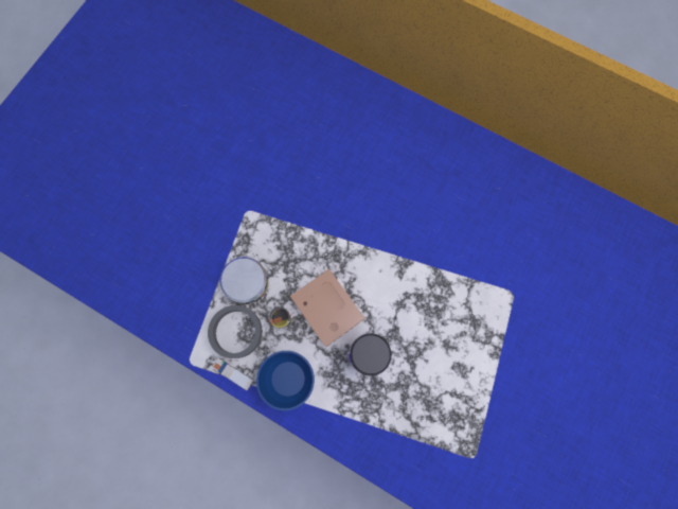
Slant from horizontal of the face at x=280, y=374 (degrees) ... 1
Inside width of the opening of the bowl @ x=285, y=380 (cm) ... 9.2
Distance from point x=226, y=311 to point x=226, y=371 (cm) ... 10.7
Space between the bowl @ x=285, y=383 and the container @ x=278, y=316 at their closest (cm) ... 4.2
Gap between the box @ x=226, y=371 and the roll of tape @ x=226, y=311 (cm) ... 0.7
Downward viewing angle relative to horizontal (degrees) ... 77
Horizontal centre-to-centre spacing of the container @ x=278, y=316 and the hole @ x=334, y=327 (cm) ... 9.9
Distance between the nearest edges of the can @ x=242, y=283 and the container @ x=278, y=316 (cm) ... 3.6
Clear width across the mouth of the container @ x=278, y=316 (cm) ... 3.1
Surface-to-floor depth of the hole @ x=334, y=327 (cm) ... 0.8
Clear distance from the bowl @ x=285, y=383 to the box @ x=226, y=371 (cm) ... 2.1
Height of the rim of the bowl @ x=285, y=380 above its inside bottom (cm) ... 4.3
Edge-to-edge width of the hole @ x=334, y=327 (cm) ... 1.6
